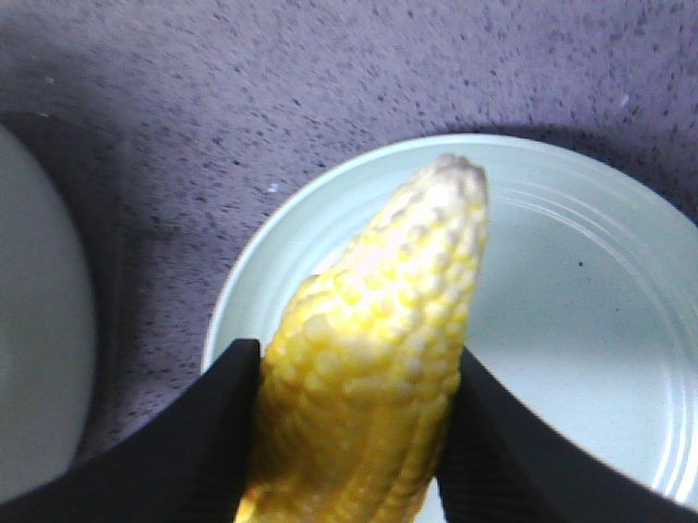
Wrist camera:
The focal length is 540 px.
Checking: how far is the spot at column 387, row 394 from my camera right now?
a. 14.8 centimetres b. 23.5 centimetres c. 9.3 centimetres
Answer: c.
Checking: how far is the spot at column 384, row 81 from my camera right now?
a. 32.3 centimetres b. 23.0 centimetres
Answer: b.
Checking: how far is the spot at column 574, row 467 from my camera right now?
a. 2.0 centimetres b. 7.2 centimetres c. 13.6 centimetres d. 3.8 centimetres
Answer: b.
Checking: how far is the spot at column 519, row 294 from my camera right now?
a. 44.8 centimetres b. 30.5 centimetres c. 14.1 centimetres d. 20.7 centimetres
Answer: d.
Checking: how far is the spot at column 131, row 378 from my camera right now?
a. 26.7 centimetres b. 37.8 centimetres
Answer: a.
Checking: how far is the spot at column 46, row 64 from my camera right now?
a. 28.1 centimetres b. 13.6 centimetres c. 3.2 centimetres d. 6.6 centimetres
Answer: a.
